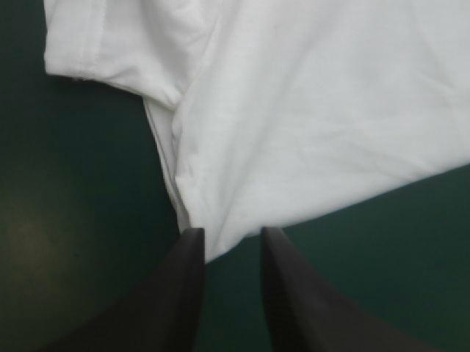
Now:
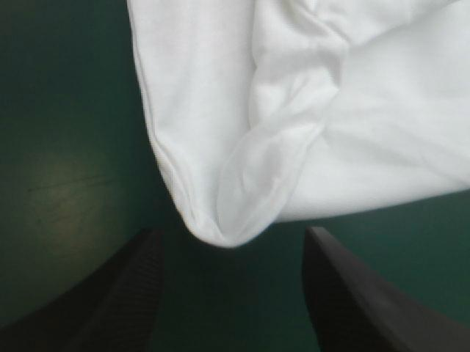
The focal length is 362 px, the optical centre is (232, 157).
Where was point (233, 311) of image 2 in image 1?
[245, 308]
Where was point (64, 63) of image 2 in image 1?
[84, 124]
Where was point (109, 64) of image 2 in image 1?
[122, 121]
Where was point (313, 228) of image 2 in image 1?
on the gripper
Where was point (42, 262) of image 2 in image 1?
[83, 292]
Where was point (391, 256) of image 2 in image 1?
[361, 245]
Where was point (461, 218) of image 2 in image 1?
[408, 209]
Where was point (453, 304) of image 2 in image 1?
[412, 276]
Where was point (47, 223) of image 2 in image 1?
[83, 258]
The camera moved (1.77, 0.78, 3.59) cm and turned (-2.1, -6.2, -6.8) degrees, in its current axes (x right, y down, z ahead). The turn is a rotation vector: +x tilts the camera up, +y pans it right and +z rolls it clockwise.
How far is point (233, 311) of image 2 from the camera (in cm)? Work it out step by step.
Same point in image 1: (245, 308)
Lens distortion: small
Without the rotation = (245, 308) rotated by (2.1, 6.2, 6.8) degrees = (267, 296)
Disparity in x = 267 - 233 = 34 px
Pixels from centre = 267 - 232 = 35 px
Depth = (focal length * move right - pixels from centre * move ahead) / disparity = (362 * 1.77 - 35 * 3.59) / 34 = (640.74 - 125.65) / 34 = 515.09 / 34 = 15.1 cm
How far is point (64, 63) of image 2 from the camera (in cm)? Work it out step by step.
Same point in image 1: (84, 124)
Lens distortion: small
Without the rotation = (84, 124) rotated by (2.1, 6.2, 6.8) degrees = (133, 98)
Disparity in x = 133 - 64 = 69 px
Pixels from centre = 133 - 232 = -99 px
Depth = (focal length * move right - pixels from centre * move ahead) / disparity = (362 * 1.77 - (-99) * 3.59) / 69 = (640.74 - (-355.41)) / 69 = 996.15 / 69 = 14.4 cm
